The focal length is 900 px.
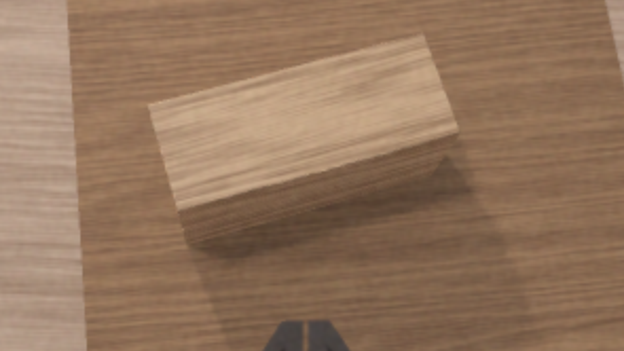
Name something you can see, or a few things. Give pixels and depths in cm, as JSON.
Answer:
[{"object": "block", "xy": [303, 136], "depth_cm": 38.0}]

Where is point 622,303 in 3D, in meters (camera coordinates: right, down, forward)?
(0.149, 0.061, 0.434)

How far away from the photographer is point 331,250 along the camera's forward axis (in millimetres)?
431

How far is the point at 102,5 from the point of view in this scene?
0.46m

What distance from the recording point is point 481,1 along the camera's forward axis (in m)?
0.48

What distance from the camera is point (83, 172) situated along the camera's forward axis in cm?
43.3

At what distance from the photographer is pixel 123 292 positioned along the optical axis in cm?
41.7

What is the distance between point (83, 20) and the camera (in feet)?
1.50

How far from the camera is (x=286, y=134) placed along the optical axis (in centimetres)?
37.9

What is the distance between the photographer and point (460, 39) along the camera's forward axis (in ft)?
1.54
